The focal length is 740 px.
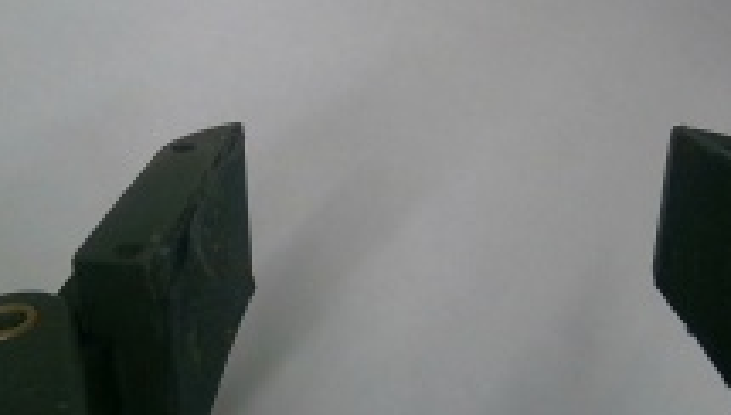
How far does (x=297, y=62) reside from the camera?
16.3 cm

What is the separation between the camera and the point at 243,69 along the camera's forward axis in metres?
0.16

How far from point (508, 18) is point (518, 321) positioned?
0.08 metres

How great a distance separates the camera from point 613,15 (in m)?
0.19

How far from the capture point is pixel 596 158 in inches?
7.00

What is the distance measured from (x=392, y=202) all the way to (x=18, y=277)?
7.4 cm

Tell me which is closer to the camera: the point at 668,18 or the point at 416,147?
the point at 416,147

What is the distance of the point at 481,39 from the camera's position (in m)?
0.18

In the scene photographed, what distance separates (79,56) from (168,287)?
9.7 centimetres

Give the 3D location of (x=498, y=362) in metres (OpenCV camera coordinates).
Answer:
(0.028, 0.032, 0.155)

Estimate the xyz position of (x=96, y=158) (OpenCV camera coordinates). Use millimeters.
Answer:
(-52, -10, 145)

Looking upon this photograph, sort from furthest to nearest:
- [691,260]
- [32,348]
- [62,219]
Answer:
[62,219] > [691,260] > [32,348]

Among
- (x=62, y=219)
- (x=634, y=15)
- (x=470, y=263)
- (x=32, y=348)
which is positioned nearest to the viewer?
(x=32, y=348)

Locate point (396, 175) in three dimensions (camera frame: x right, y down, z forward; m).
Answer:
(0.007, -0.007, 0.161)

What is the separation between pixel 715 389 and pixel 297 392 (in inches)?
3.77

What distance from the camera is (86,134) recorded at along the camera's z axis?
0.478 ft

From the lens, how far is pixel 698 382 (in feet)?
0.55

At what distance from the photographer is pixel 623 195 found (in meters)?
0.18

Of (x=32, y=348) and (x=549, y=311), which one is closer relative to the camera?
(x=32, y=348)

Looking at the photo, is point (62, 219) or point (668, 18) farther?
point (668, 18)

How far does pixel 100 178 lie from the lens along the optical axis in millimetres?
144

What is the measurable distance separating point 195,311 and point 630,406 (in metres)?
0.11

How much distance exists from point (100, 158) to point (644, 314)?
0.12 meters
